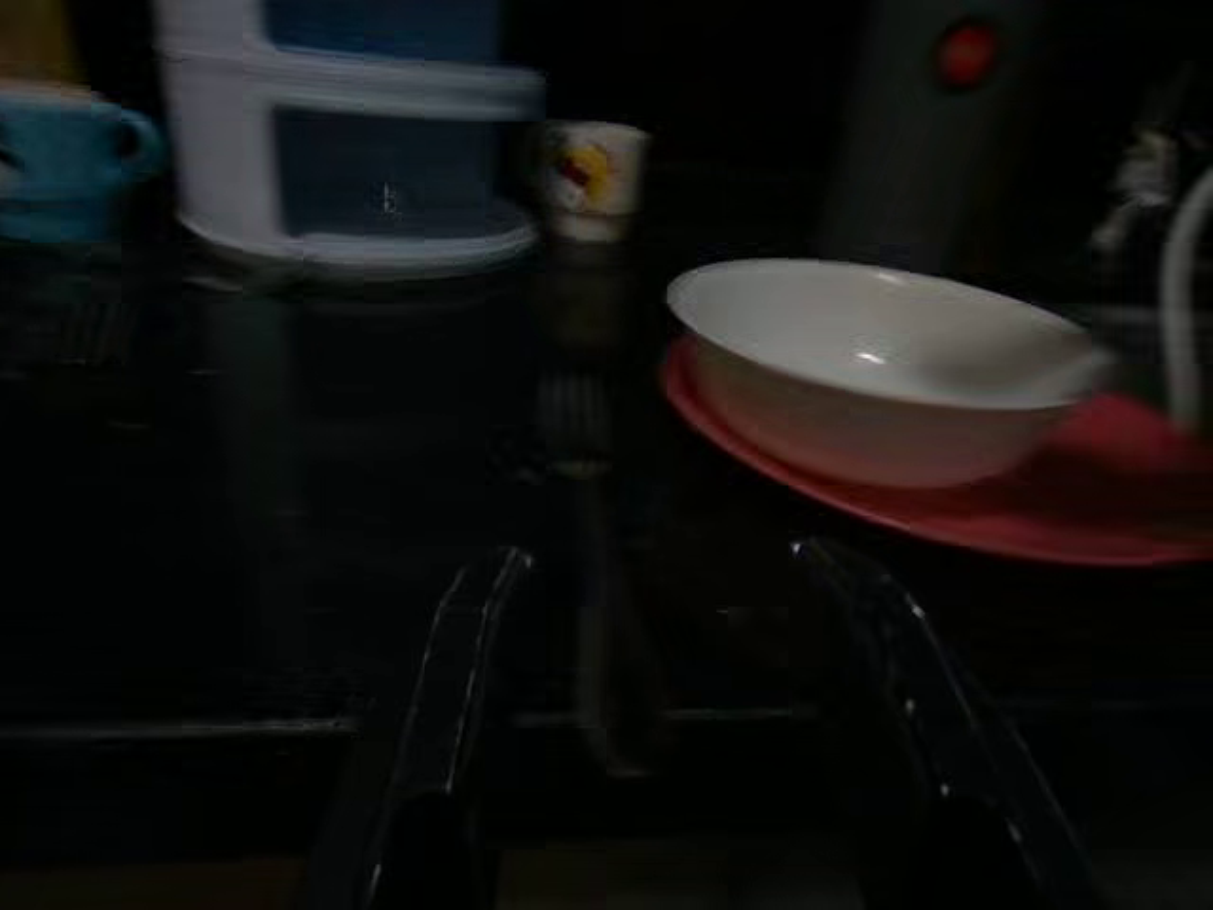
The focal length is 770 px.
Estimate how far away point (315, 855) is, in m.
0.060
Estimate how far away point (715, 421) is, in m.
0.291
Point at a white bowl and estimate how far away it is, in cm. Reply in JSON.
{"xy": [793, 323], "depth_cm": 35.7}
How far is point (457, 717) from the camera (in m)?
0.071
